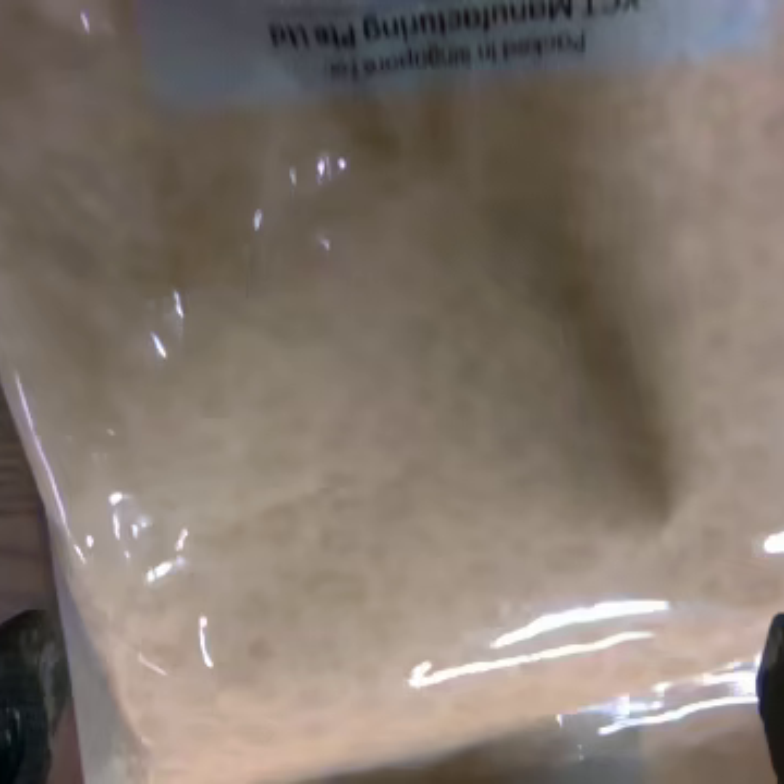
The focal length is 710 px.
### Would you say the end effector should go up or down, in its camera view, to point directly at the beige bag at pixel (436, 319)?
up

### After going 1 centimetre forward, am I still short of the beige bag? (yes/no)
yes

